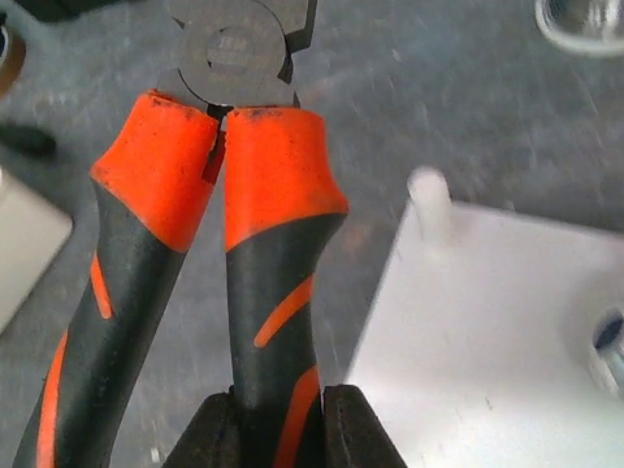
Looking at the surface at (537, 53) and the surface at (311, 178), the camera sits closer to the surface at (311, 178).
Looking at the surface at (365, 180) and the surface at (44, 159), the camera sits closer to the surface at (365, 180).
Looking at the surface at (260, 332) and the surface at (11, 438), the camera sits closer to the surface at (260, 332).
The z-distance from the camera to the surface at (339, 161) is 0.29 m.
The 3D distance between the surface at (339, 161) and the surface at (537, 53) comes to 0.12 m.
